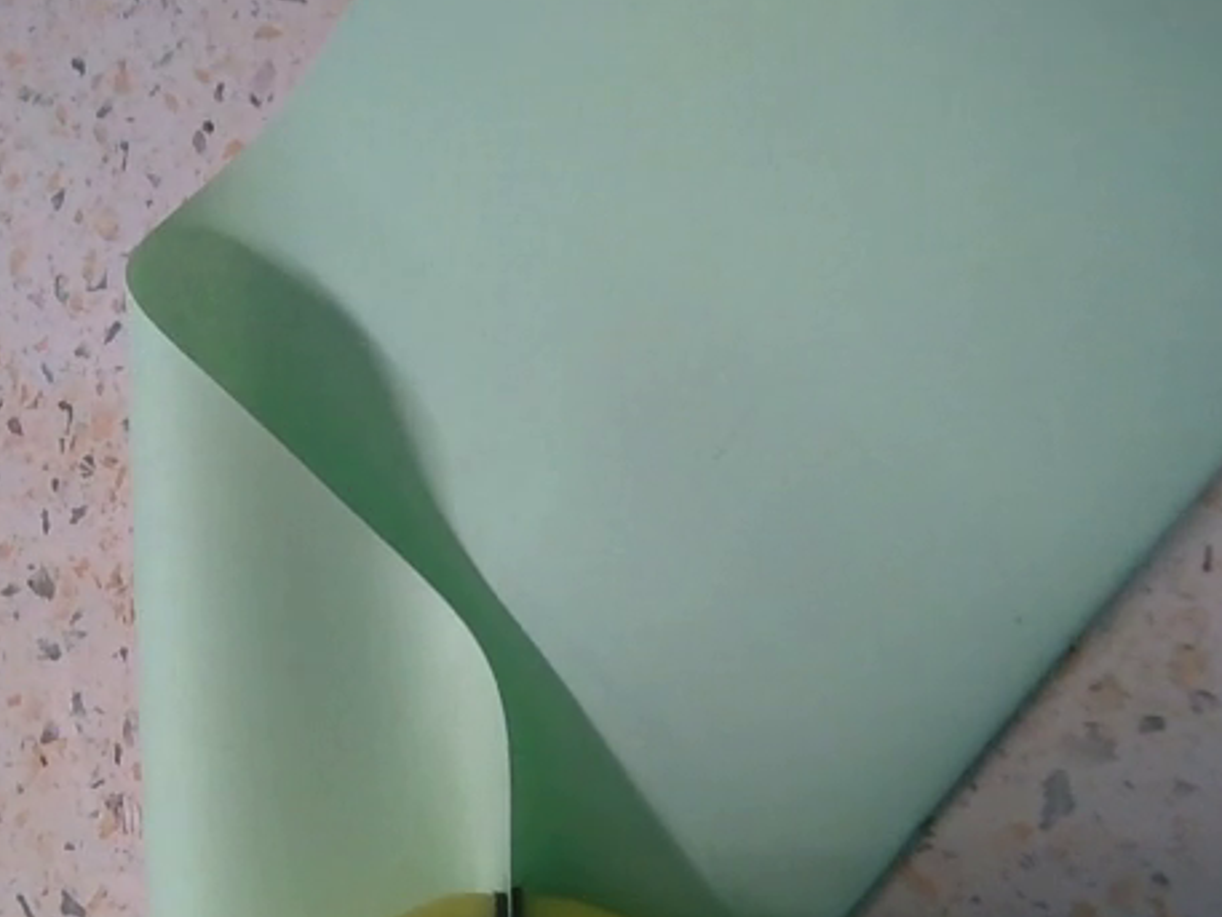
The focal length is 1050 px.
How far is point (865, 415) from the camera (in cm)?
8.5
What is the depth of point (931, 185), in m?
0.09
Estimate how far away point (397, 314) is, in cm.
10.6
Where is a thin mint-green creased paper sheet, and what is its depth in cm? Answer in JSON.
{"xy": [715, 322], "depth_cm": 9.2}
